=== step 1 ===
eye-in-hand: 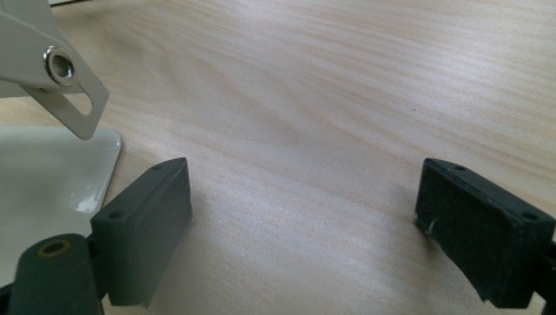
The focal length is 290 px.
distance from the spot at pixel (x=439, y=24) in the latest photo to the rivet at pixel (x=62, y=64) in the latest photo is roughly 17 centimeters
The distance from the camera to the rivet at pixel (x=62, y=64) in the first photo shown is 6 centimeters.
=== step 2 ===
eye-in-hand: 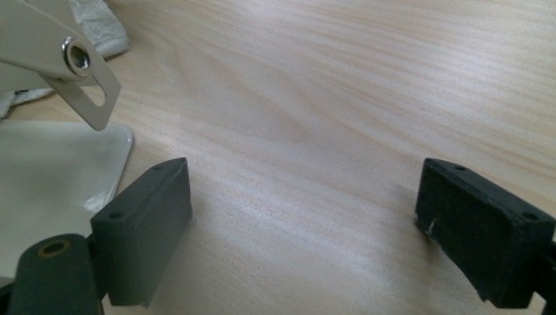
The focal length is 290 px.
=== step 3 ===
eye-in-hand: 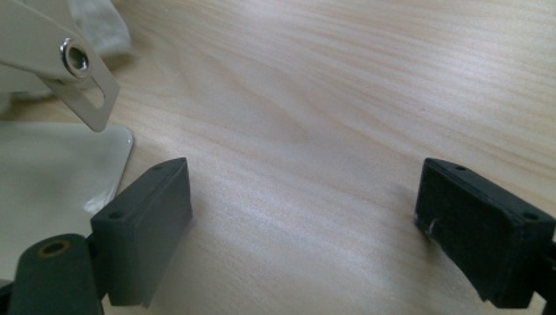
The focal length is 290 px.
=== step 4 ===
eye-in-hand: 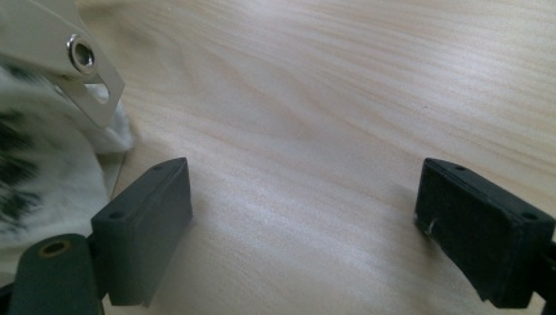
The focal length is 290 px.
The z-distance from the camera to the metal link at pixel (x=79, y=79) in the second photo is 6 centimeters.
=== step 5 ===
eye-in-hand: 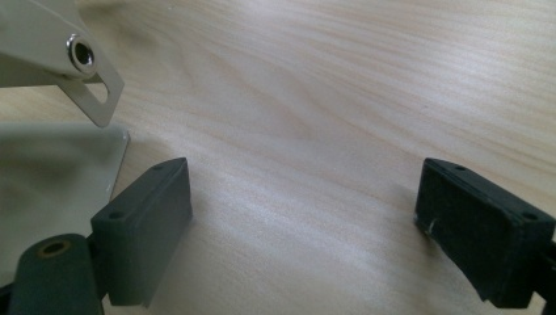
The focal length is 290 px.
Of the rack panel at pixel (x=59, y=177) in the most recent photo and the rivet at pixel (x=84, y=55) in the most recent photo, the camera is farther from the rack panel.
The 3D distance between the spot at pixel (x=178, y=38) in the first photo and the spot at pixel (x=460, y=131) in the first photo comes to 14 centimeters.
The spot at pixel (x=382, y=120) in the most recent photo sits 12 centimeters from the camera.
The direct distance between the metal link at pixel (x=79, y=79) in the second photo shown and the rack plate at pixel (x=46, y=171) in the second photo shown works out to 8 centimeters.
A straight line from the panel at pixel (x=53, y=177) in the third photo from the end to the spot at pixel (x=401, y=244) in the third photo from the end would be 13 centimeters long.
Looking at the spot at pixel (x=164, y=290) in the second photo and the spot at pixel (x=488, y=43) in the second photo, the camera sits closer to the spot at pixel (x=164, y=290) in the second photo.
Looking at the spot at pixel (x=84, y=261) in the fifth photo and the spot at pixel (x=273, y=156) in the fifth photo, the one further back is the spot at pixel (x=273, y=156) in the fifth photo.
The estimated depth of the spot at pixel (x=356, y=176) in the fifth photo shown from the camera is 11 centimeters.
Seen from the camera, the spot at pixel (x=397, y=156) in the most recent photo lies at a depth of 11 centimeters.
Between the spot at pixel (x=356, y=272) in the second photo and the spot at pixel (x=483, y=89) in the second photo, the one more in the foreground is the spot at pixel (x=356, y=272) in the second photo.
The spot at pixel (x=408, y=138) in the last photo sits 12 centimeters from the camera.
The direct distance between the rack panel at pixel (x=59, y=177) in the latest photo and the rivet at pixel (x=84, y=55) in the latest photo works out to 5 centimeters.
